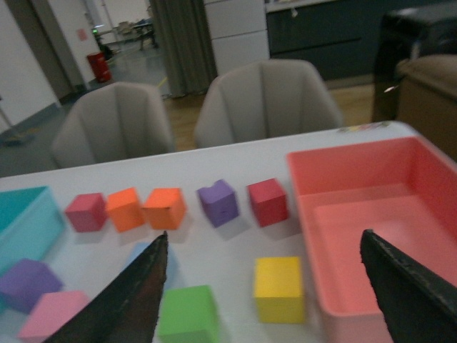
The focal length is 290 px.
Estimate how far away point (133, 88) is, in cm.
103.8
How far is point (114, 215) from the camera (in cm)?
57.4
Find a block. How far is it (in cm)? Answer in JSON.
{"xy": [278, 289], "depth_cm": 35.7}
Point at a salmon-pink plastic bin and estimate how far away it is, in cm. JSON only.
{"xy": [393, 187], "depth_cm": 56.2}
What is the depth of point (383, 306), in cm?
8.6
